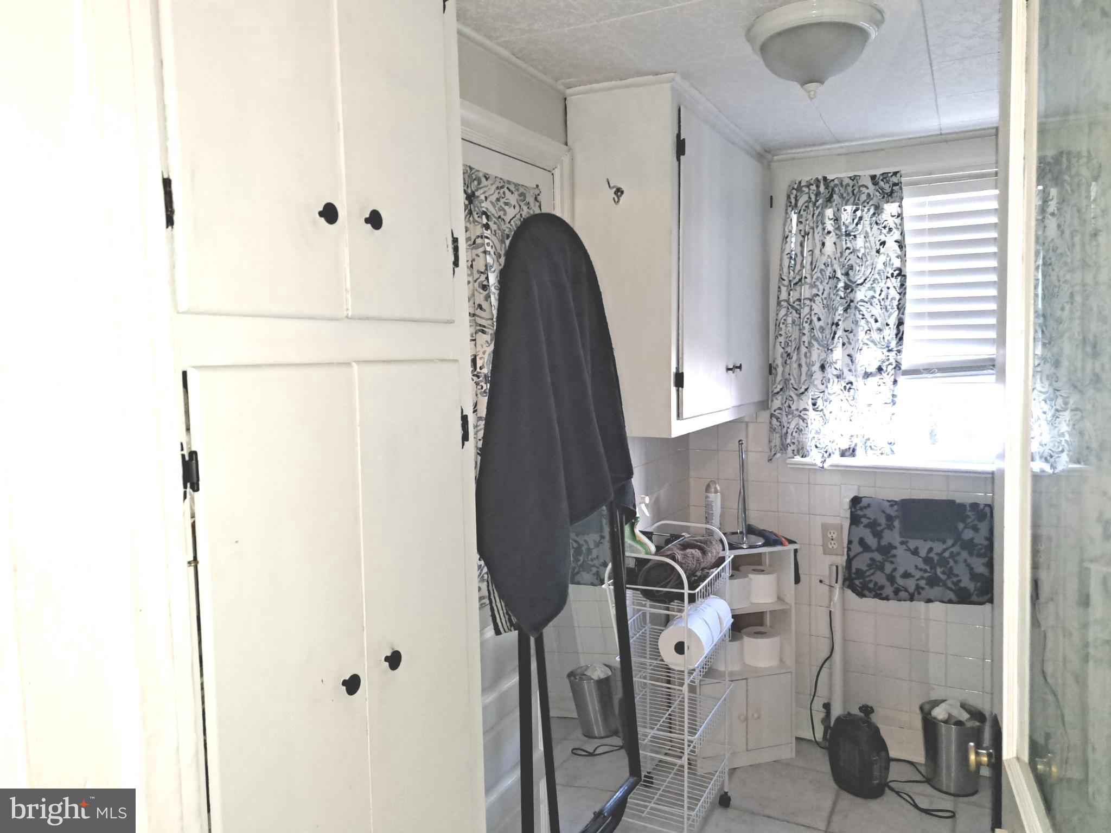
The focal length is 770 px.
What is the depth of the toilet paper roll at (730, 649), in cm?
268.9
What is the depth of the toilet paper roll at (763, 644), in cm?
273.6
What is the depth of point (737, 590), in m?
2.607
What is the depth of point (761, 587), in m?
2.686
